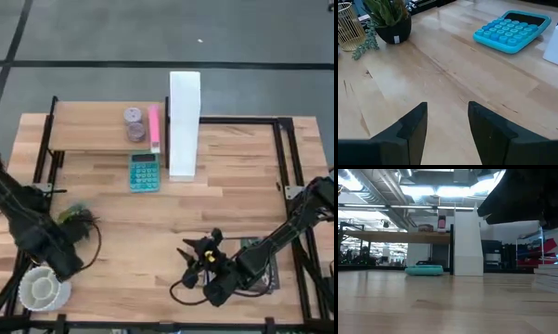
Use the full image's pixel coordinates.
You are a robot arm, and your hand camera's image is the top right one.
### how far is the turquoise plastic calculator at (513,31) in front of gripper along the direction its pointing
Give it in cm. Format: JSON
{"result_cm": 23.5}

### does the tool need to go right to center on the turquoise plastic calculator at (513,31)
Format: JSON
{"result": true}

